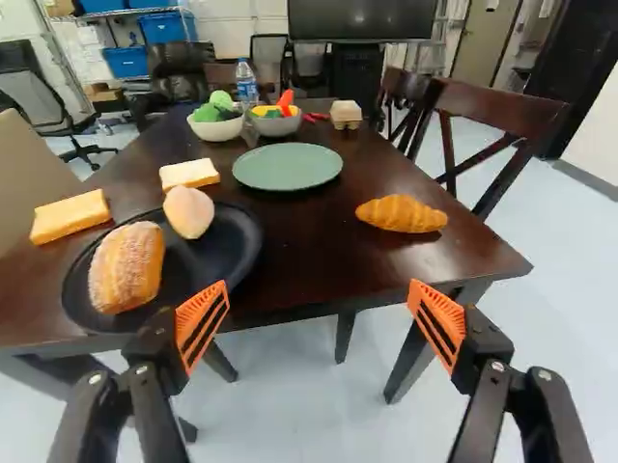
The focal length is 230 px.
**Which of these is closer to the viewer: the table at (314, 236) or point (337, 64)?
A) point (337, 64)
B) the table at (314, 236)**
B)

**distance from camera to the empty green plate at (289, 167)?
A) 156.4cm
B) 53.9cm
C) 91.8cm**
B)

**Please report the distance between the lens and point (403, 311).
A) 297.9cm
B) 101.5cm
C) 173.9cm**
B)

**Is point (115, 417) or is the croissant at (400, 214) the farther one from the camera?
A) the croissant at (400, 214)
B) point (115, 417)**
A)

**In three-dimensional space, how far apart are the croissant at (400, 214) and point (215, 148)?
A) 370.3cm
B) 102.9cm
C) 195.2cm
D) 54.2cm**
D)

